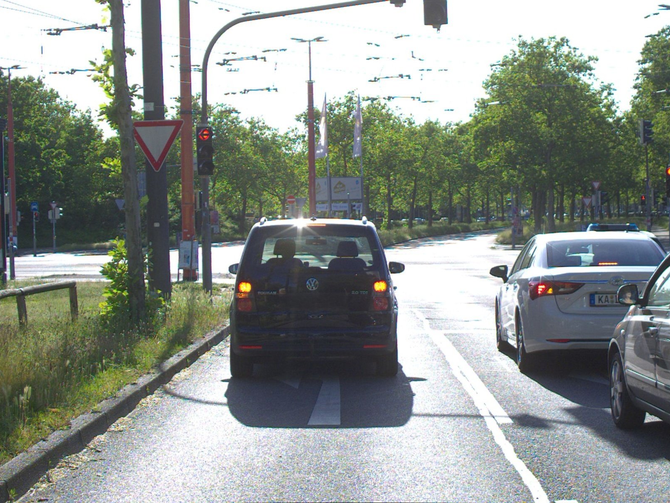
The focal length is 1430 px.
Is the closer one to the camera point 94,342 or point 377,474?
point 377,474

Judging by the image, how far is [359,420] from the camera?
1144cm

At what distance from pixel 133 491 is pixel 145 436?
2.17 meters

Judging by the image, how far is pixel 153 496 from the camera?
27.4 ft

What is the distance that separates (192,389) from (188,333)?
4.68m

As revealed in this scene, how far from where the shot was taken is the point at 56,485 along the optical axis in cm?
852

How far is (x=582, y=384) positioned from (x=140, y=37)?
7.85 m

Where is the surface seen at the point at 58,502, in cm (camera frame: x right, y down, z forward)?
(-155, 140, 809)

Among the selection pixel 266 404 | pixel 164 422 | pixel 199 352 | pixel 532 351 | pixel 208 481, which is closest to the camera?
pixel 208 481

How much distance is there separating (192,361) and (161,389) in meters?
2.36

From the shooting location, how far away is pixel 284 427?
36.4ft

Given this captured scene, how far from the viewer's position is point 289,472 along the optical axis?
9.08 m

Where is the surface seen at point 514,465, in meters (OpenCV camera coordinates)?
(1.16, 1.37, 9.25)

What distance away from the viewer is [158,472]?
9010 mm

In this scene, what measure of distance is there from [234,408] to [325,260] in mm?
2364

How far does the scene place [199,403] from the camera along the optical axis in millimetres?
12677

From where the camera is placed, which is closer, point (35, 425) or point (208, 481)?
point (208, 481)

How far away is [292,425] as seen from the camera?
36.7 ft

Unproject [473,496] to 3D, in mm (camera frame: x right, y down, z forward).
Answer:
(803, 1409, 8319)

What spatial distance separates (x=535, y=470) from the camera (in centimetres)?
903

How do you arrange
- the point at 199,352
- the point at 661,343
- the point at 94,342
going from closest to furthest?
the point at 661,343
the point at 94,342
the point at 199,352

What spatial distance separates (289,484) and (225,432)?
233 cm

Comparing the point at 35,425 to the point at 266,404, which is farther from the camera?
the point at 266,404
